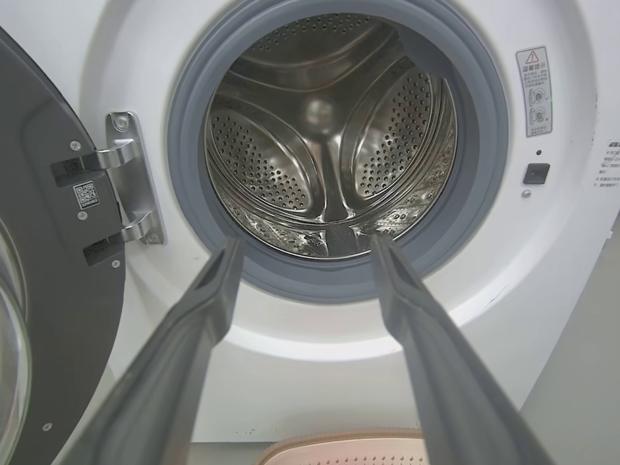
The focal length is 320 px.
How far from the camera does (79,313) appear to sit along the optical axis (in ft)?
0.940

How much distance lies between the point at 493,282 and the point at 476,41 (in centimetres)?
27.0

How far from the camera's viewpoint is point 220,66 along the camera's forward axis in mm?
280

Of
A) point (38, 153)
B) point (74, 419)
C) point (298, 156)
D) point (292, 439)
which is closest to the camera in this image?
point (38, 153)

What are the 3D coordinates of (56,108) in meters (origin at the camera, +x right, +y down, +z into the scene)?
(-0.189, -0.093, 0.237)

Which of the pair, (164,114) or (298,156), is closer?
(164,114)

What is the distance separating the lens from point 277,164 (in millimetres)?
731

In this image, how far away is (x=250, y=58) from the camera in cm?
59.6

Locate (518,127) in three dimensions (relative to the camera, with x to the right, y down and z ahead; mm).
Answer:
(205, -104, 312)

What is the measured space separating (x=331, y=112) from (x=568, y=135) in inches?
17.36

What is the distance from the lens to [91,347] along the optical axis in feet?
0.997

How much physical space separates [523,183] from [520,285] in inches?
4.87

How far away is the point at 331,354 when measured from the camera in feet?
1.457

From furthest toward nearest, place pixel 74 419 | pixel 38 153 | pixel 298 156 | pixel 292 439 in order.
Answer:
pixel 298 156 → pixel 292 439 → pixel 74 419 → pixel 38 153

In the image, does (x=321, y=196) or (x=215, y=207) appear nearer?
(x=215, y=207)

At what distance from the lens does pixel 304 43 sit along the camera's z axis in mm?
587

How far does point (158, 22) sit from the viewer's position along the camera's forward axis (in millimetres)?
267

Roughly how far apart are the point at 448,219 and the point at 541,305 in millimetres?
165

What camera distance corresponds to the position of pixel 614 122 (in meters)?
0.289

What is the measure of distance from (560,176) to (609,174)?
0.044 metres

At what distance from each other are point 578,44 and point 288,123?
1.639 ft

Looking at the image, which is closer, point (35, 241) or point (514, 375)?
point (35, 241)

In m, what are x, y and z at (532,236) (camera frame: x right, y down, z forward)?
(0.254, 0.004, 0.366)
